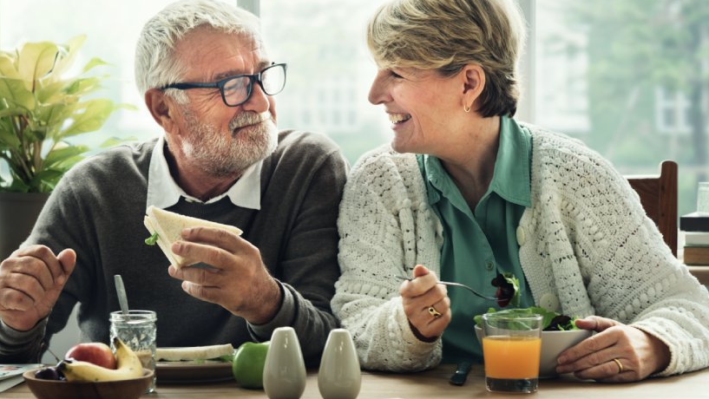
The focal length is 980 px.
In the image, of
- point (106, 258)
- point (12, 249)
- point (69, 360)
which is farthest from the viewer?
point (12, 249)

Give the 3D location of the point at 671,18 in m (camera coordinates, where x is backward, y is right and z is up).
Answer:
(-3.29, 1.05, 0.60)

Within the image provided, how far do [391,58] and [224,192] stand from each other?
1.57 feet

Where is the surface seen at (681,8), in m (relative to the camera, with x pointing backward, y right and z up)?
(-3.29, 1.09, 0.64)

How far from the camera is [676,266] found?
1.96 m

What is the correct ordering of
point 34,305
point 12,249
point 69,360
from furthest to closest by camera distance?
point 12,249 > point 34,305 > point 69,360

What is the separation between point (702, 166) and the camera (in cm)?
337

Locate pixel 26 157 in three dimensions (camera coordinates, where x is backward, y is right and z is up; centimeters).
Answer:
(-286, -96, 12)

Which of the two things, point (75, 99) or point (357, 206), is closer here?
point (357, 206)

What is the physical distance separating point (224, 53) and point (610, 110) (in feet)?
5.37

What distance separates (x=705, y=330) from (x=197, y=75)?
3.82 feet

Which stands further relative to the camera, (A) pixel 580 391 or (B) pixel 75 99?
(B) pixel 75 99

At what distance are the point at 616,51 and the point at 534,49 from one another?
1.07ft

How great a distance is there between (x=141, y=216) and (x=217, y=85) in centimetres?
34

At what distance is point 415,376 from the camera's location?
178cm

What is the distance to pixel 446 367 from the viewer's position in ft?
6.16

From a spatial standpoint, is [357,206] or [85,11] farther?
[85,11]

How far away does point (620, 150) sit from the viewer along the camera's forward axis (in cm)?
333

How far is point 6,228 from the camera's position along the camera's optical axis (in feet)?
9.23

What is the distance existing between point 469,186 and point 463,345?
35 cm

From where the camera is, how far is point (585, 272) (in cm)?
204

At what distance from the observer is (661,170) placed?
2399 mm

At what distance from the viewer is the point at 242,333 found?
6.80 ft
